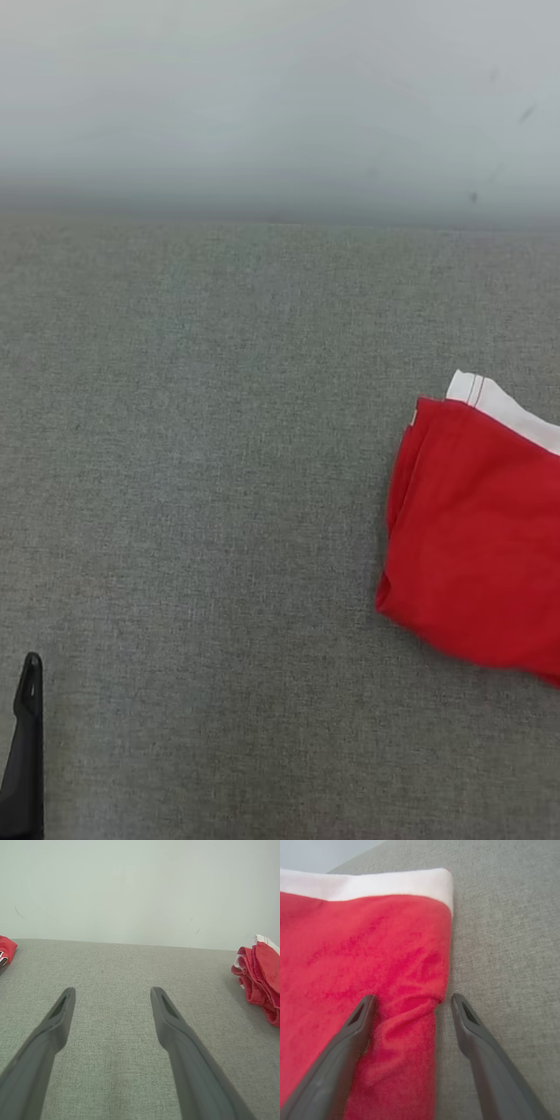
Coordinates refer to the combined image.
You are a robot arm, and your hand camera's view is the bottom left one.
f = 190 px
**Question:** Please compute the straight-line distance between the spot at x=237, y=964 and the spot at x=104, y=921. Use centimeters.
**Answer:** 39.5 cm.

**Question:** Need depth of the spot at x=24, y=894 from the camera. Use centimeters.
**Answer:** 49.2 cm.

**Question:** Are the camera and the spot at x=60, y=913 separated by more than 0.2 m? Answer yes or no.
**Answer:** Yes.

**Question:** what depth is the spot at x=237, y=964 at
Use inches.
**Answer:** 12.4 in.

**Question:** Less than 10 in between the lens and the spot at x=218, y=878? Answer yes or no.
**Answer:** No.

